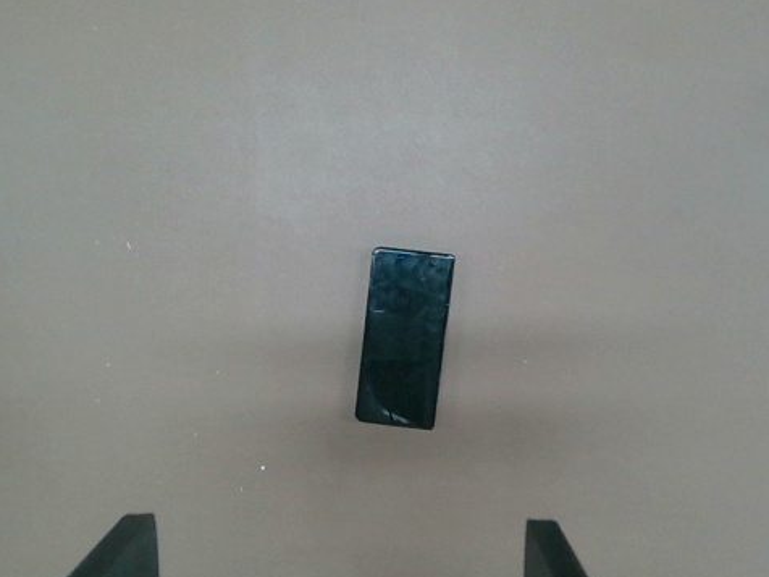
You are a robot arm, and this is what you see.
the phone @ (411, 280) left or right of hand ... right
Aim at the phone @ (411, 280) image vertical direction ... up
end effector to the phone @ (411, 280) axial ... 0.39 m
